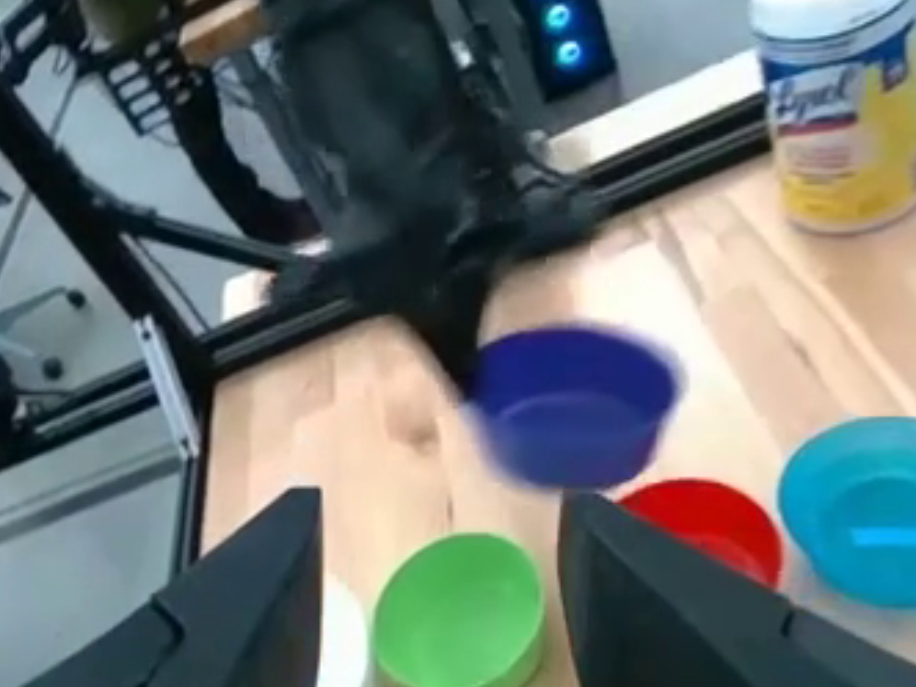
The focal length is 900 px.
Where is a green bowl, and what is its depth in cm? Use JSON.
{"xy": [459, 608], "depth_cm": 62.8}
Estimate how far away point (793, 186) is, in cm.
72.1
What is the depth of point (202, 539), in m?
0.804
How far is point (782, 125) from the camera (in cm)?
68.5
